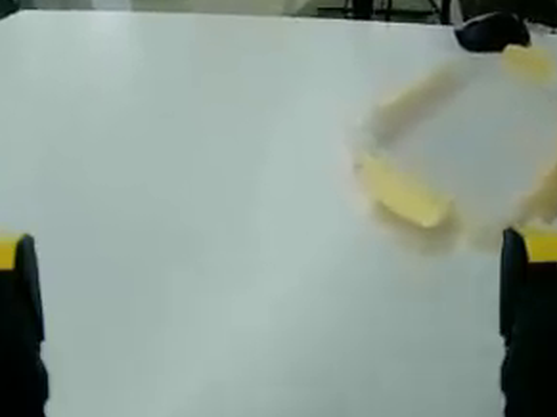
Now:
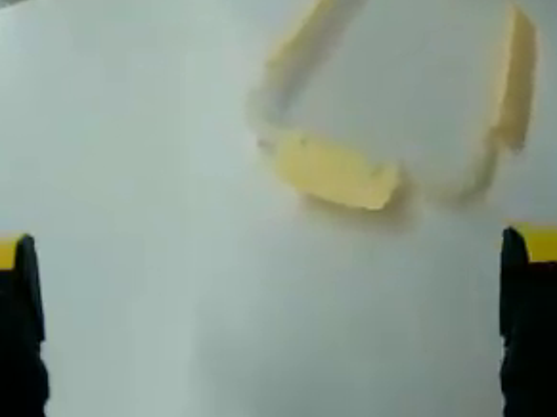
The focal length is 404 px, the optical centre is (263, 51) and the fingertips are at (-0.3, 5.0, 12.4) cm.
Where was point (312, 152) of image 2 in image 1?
[392, 177]
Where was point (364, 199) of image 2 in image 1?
[421, 214]
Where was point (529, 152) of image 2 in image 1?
out of view
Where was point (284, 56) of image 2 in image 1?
[387, 109]
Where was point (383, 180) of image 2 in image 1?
[438, 206]
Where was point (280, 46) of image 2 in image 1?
[385, 101]
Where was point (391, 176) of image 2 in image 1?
[444, 205]
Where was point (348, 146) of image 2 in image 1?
[420, 179]
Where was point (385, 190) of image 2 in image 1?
[438, 213]
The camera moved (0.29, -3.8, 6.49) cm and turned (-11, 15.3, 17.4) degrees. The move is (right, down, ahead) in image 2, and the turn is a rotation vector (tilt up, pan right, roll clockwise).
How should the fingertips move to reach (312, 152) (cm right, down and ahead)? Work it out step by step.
Match in image 1: (392, 177)
Lens distortion: noticeable, but triangulation still works here
Without the rotation = (392, 177) rotated by (11, -15.3, -17.4) degrees = (297, 67)
Shift in y = 67 - 152 = -85 px
Pixels from centre = 67 - 51 = 16 px
Depth = (focal length * move down - pixels from centre * move ahead) / shift = (404 * (-3.8) - 16 * 6.49) / (-85) = (-1535.2 - 103.84) / (-85) = -1639.04 / (-85) = 19.3 cm
Right of the camera ≈ 2.4 cm
Down from the camera ≈ 5.0 cm
Offset = (right, down, depth) - fingertips = (2.4, 5.0, 19.3) - (-0.3, 5.0, 12.4) = (2.7, 0.0, 6.9) cm
Would the fingertips close on that exact spot? no
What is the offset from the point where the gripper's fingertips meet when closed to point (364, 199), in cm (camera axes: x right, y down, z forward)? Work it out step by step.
Match in image 1: (421, 214)
Lens distortion: noticeable, but triangulation still works here
Without the rotation = (421, 214) rotated by (11, -15.3, -17.4) degrees = (328, 89)
Shift in y = 89 - 199 = -110 px
Pixels from centre = 89 - 51 = 38 px
Depth = (focal length * move down - pixels from centre * move ahead) / shift = (404 * (-3.8) - 38 * 6.49) / (-110) = (-1535.2 - 246.62) / (-110) = -1781.82 / (-110) = 16.2 cm
Right of the camera ≈ 4.4 cm
Down from the camera ≈ 6.5 cm
Offset = (right, down, depth) - fingertips = (4.4, 6.5, 16.2) - (-0.3, 5.0, 12.4) = (4.7, 1.5, 3.8) cm
Would the fingertips close on that exact spot? no
